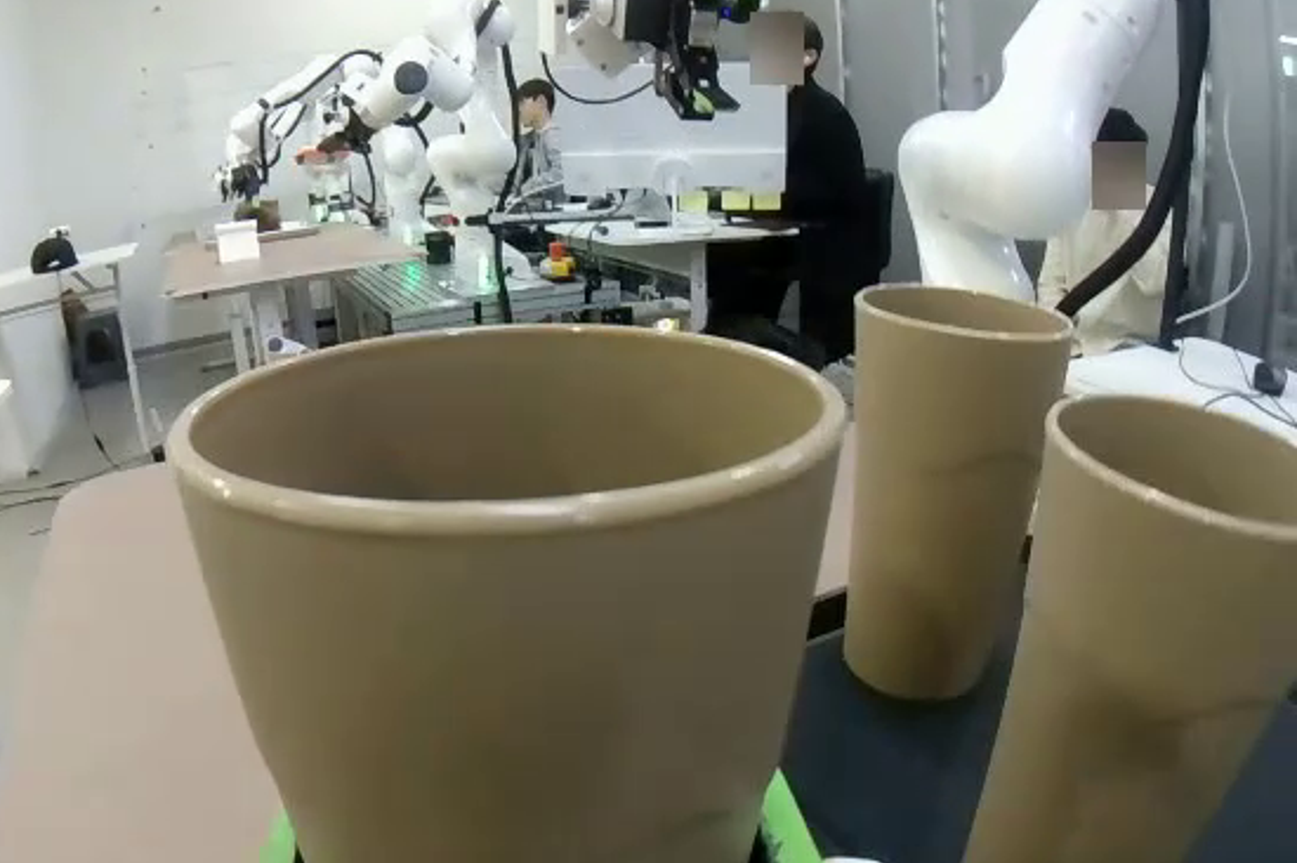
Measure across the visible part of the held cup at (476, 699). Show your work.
Real size: about 5.8 cm
Opposite edges: (244, 702), (791, 695)
Apparent size = sqrt((791 - 244)^2 + (702 - 695)^2) = 547 px
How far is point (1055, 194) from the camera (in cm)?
55.9
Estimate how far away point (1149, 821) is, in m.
0.16
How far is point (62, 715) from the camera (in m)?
0.34
